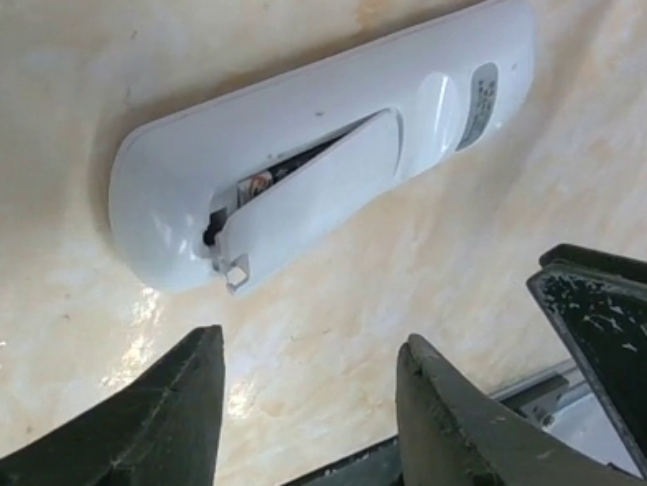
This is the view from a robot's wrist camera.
- What depth would a depth sensor at the camera report for the point at (76,15)?
A. 86 millimetres B. 135 millimetres
- B. 135 millimetres
- Can you tell me which is farther away, the point at (430,308) or the point at (544,299)?
A. the point at (430,308) B. the point at (544,299)
- A. the point at (430,308)
- Which object has the greater depth, the point at (591,20) or the point at (167,28)?
A. the point at (591,20) B. the point at (167,28)
- A. the point at (591,20)
- Please tell me the depth of the point at (552,231) as seen from the camera.
A. 220 millimetres B. 634 millimetres C. 374 millimetres
- C. 374 millimetres
